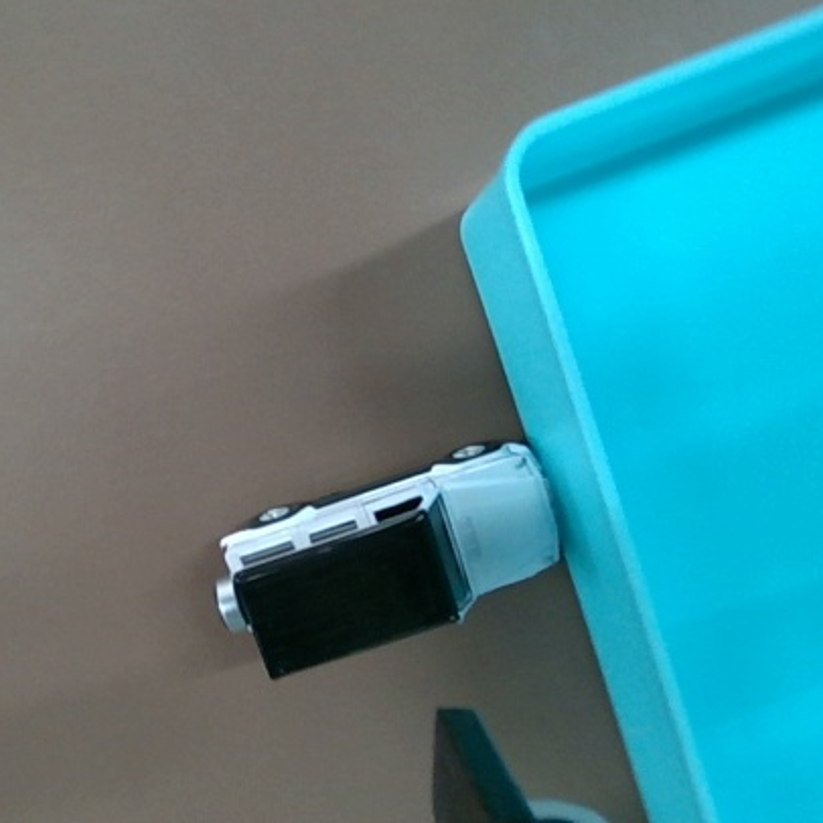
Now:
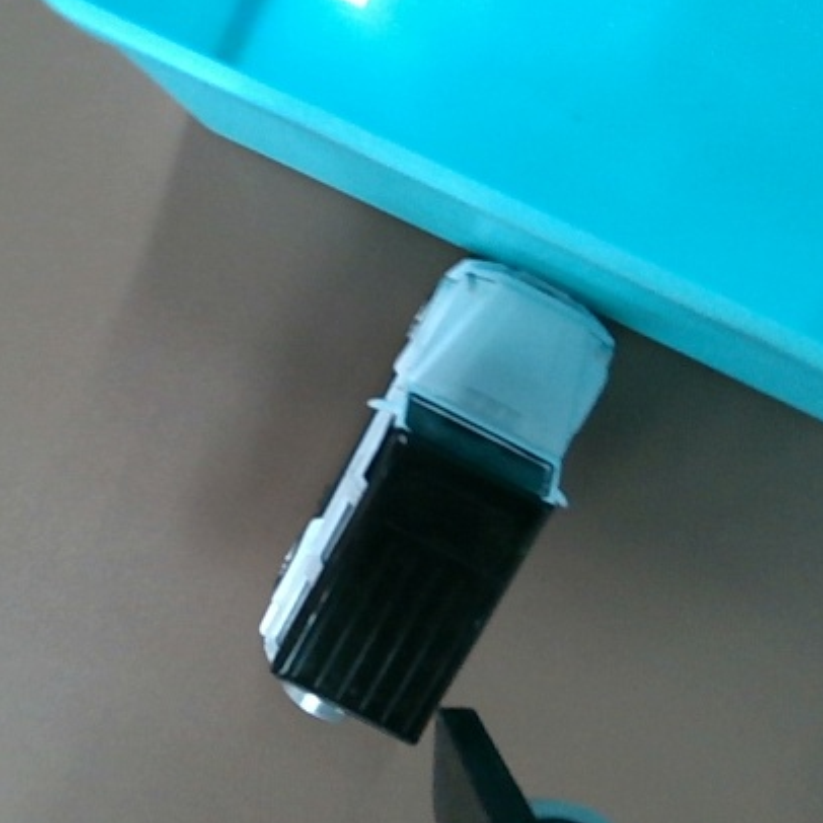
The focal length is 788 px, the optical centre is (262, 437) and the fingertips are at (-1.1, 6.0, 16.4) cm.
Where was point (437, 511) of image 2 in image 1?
[401, 569]
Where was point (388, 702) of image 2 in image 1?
[281, 646]
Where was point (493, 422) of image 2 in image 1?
[464, 547]
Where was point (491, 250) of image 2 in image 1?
[543, 451]
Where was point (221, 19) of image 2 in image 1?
[546, 178]
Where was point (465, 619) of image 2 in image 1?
[363, 637]
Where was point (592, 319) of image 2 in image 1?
[557, 538]
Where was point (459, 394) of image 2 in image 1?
[462, 516]
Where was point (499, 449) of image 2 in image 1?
[455, 564]
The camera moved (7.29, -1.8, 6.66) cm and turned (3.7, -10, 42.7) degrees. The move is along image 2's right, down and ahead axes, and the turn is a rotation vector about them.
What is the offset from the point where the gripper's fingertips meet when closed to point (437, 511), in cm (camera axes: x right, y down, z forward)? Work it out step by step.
In image 1: (401, 569)
Lens distortion: small
With the camera's turn undone = (401, 569) rotated by (-3.7, 10, -42.7) degrees = (614, 437)
Shift in x = 614 − 437 = 177 px
Pixels from centre = 614 − 262 = 352 px
Depth = (focal length × move right − pixels from centre × move ahead) / shift = (788 × 7.29 − 352 × 6.66) / 177 = (5744.52 − 2344.32) / 177 = 3400.2 / 177 = 19.2 cm
Right of the camera = (x − centre x) × depth / focal length = (437 − 262) × 19.2 / 788 = 4.3 cm
Down from the camera = (y − centre y) × depth / focal length = (511 − 437) × 19.2 / 788 = 1.8 cm
Offset = (right, down, depth) − fingertips = (4.3, 1.8, 19.2) − (-1.1, 6.0, 16.4) = (5.4, -4.2, 2.8) cm
Would the fingertips close on that exact spot? no
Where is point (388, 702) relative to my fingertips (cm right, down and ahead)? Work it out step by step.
In image 1: (281, 646)
Lens distortion: small
With the camera's turn undone = (281, 646) rotated by (-3.7, 10, -42.7) degrees = (574, 582)
Shift in x = 574 − 388 = 186 px
Pixels from centre = 574 − 262 = 312 px
Depth = (focal length × move right − pixels from centre × move ahead) / shift = (788 × 7.29 − 312 × 6.66) / 186 = (5744.52 − 2077.92) / 186 = 3666.6 / 186 = 19.7 cm
Right of the camera = (x − centre x) × depth / focal length = (388 − 262) × 19.7 / 788 = 3.1 cm
Down from the camera = (y − centre y) × depth / focal length = (702 − 437) × 19.7 / 788 = 6.6 cm
Offset = (right, down, depth) − fingertips = (3.1, 6.6, 19.7) − (-1.1, 6.0, 16.4) = (4.2, 0.6, 3.3) cm
Would the fingertips close on that exact spot? no
